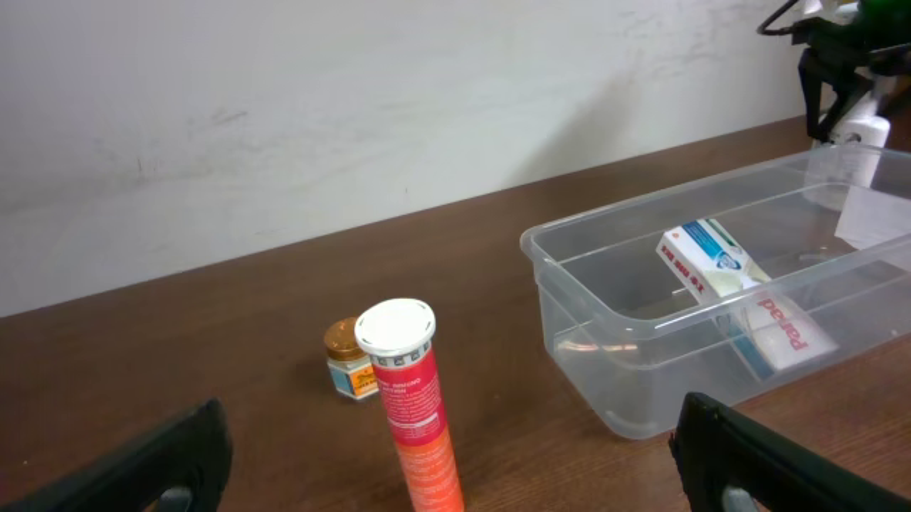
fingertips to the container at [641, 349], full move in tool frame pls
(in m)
0.098 to the right, 0.079 down, 0.128 forward

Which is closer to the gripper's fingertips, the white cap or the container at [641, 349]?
white cap

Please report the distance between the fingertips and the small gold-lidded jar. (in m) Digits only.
0.252

